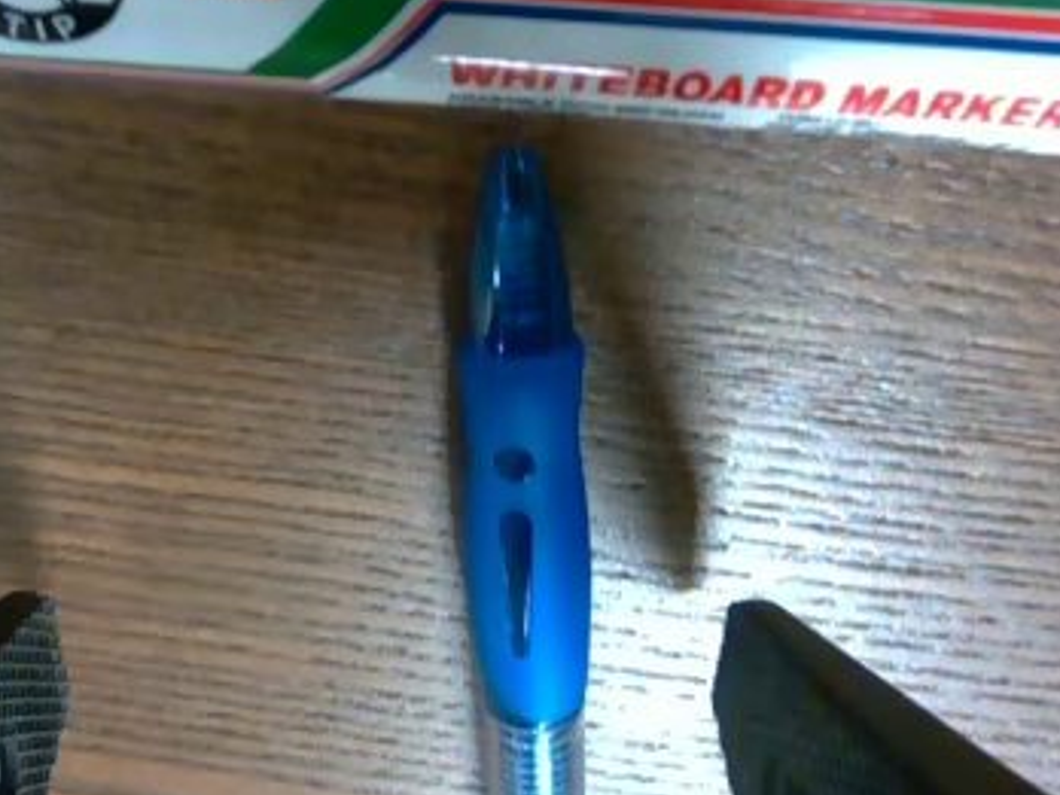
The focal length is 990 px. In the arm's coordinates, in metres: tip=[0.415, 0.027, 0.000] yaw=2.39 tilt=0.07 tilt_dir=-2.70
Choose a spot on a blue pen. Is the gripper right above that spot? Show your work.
Blue pen: at (519, 357)
Where the gripper would land: (389, 580)
Error right in the image ≈ 0.011 m
Error up in the image ≈ 0.031 m
Image right, in the arm's axes = (cos(yaw), sin(yaw)) = (cos(2.39), sin(2.39)) = (-0.731, 0.683)
Image up, in the arm's axes = (-sin(yaw), cos(yaw)) = (-0.683, -0.731)
Move = error right * image right + error up * image up = 0.011 * (-0.731, 0.683) + 0.031 * (-0.683, -0.731) = (-0.029, -0.015) m
New position = tip + move = (0.415, 0.027) + (-0.029, -0.015) = (0.386, 0.012) m
Distance to move = sqrt((-0.029)^2 + (-0.015)^2) = 0.033 m
Lined up (within 0.02 m)? 0.033 >= 0.02, so no
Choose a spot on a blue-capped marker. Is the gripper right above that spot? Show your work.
Blue-capped marker: at (1049, 44)
Where the gripper would land: (389, 580)
Error right in the image ≈ 0.045 m
Error up in the image ≈ 0.057 m
Image right, in the arm's axes = (cos(yaw), sin(yaw)) = (cos(2.39), sin(2.39)) = (-0.731, 0.683)
Image up, in the arm's axes = (-sin(yaw), cos(yaw)) = (-0.683, -0.731)
Move = error right * image right + error up * image up = 0.045 * (-0.731, 0.683) + 0.057 * (-0.683, -0.731) = (-0.072, -0.011) m
New position = tip + move = (0.415, 0.027) + (-0.072, -0.011) = (0.343, 0.016) m
Distance to move = sqrt((-0.072)^2 + (-0.011)^2) = 0.073 m
Lined up (within 0.02 m)? 0.073 >= 0.02, so no
